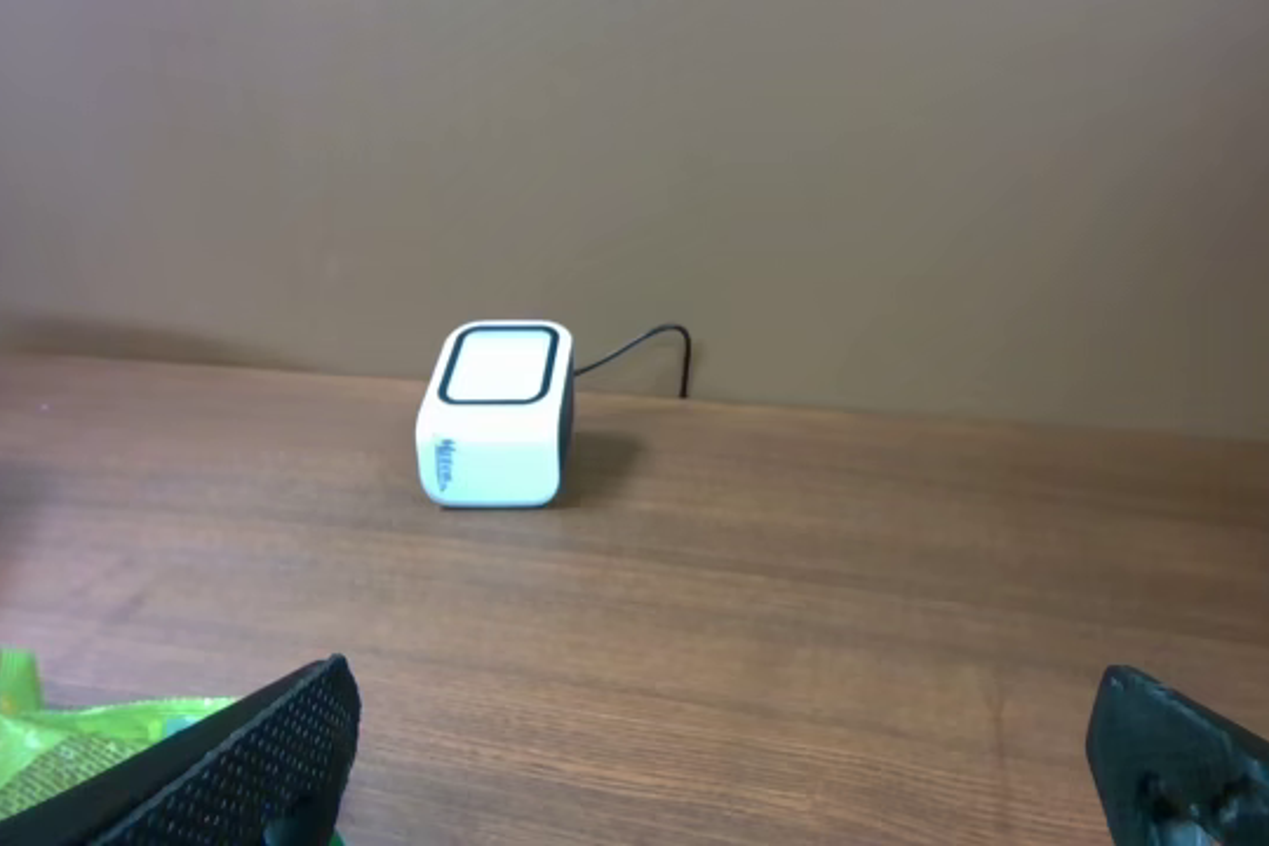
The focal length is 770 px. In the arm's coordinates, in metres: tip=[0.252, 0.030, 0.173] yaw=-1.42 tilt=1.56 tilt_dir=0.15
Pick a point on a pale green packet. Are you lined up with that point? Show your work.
Pale green packet: pixel (43, 748)
Where the gripper would land if lowered straight down: below the picture
Offset right in the picture ≈ -0.236 m
Offset up in the picture ≈ 0.119 m
Picture right, in the arm's axes = (cos(yaw), sin(yaw)) = (cos(-1.42), sin(-1.42)) = (0.150, -0.989)
Picture up, in the arm's axes = (-sin(yaw), cos(yaw)) = (0.989, 0.150)
Move = offset right × picture right + offset up × picture up = -0.236 × (0.150, -0.989) + 0.119 × (0.989, 0.150) = (0.082, 0.251) m
New position = tip + move = (0.252, 0.030) + (0.082, 0.251) = (0.334, 0.281) m
Distance to move = √(0.082² + 0.251²) = 0.264 m
Lined up (within 0.02 m)? 0.264 ≥ 0.02, so no
